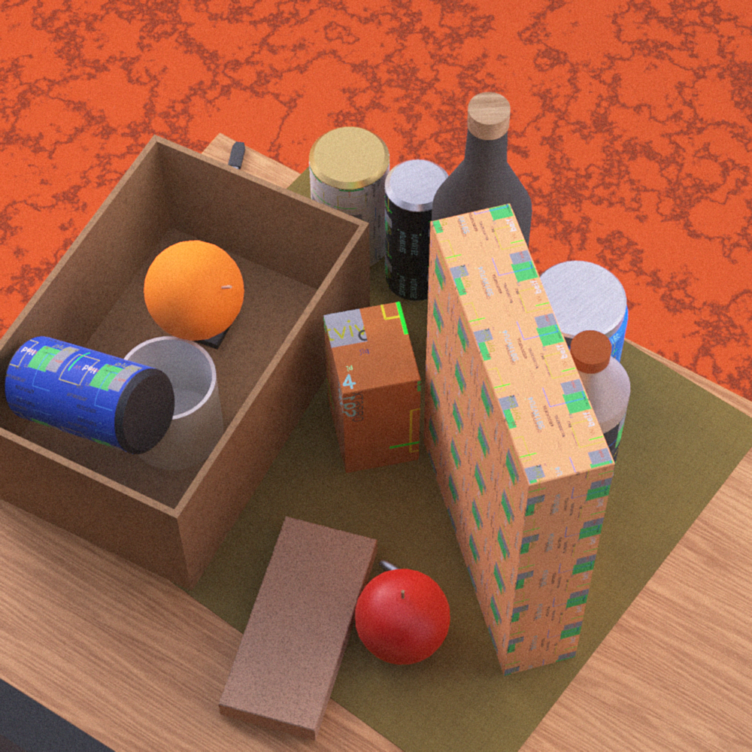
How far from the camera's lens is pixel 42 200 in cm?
283.4

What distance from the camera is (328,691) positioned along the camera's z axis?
1.393 metres

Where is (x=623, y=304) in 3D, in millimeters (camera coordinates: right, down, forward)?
(192, -55, 1454)

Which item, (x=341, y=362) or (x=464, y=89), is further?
(x=464, y=89)

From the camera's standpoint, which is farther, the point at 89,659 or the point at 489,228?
the point at 89,659

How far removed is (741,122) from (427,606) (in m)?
1.711

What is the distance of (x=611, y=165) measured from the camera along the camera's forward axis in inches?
112.80

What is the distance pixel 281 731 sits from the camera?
1394mm

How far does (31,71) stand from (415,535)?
170.9cm

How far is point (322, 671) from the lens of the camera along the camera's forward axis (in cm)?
139.8

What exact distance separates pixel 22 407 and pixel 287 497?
8.81 inches

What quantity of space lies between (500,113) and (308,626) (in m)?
0.411

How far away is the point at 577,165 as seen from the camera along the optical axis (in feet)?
9.401

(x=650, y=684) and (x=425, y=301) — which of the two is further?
(x=425, y=301)

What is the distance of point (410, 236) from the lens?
152.1 cm

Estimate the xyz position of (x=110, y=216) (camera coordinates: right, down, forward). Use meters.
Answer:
(-0.216, -0.129, 1.520)

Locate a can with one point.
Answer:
(410, 226)

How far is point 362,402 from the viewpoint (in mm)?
1426
